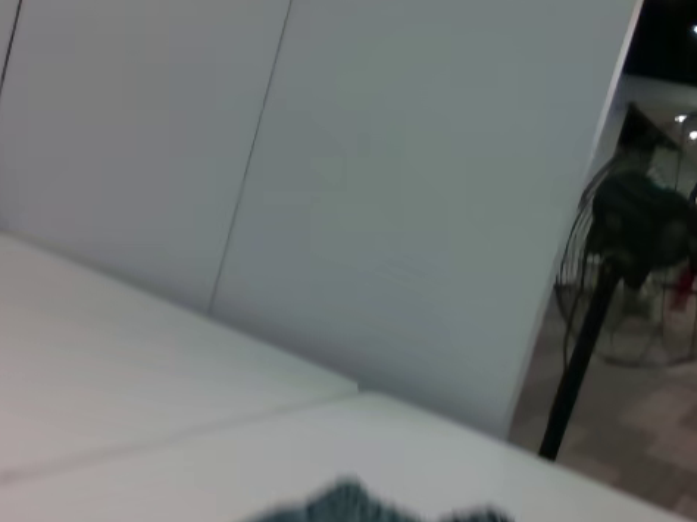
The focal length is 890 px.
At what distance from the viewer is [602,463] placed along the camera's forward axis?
9.605 feet

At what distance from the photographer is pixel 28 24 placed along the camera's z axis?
45.58 inches

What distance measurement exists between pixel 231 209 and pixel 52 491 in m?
0.575

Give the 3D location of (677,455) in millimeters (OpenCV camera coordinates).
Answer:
(1158, 684, 3213)

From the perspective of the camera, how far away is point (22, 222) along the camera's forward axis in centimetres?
119.3

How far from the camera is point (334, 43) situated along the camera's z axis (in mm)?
996

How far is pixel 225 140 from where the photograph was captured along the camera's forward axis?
1.056 metres

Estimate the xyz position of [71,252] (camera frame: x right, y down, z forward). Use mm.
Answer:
(-357, -12, 1161)

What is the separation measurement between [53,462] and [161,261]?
567mm

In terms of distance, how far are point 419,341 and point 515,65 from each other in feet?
0.999

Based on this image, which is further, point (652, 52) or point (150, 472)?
point (652, 52)

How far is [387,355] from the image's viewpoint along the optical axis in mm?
974

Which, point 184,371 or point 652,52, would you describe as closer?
point 184,371

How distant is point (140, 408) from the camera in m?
0.681

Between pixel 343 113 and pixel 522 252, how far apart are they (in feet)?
0.832

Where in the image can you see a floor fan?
(630, 272)

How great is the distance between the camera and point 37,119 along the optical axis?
1.167 meters

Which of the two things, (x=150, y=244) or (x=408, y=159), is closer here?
(x=408, y=159)
